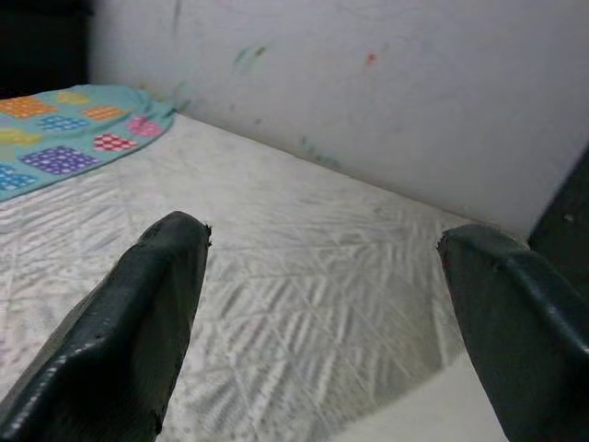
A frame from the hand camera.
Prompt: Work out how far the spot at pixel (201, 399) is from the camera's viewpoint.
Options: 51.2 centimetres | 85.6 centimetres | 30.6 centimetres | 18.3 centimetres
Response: 51.2 centimetres

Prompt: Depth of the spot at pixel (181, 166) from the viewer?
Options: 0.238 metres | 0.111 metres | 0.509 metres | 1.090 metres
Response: 1.090 metres

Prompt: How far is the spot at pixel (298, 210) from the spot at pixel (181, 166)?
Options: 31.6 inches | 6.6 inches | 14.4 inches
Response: 14.4 inches

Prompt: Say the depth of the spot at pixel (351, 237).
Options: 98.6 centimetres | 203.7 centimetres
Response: 98.6 centimetres

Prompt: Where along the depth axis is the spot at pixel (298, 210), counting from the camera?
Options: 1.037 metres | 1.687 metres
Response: 1.037 metres

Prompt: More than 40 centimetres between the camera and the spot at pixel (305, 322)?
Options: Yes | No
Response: Yes

